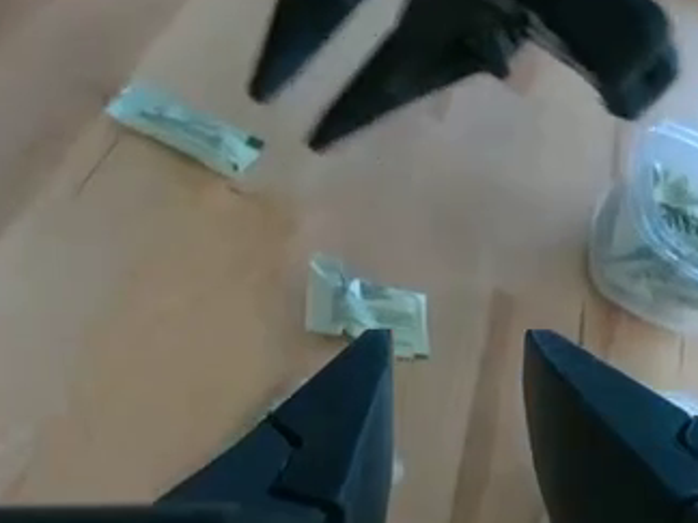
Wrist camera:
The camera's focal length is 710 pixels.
**Please say distance from gripper finger tip until the sachets at pixel (365, 304).**
0.16 meters

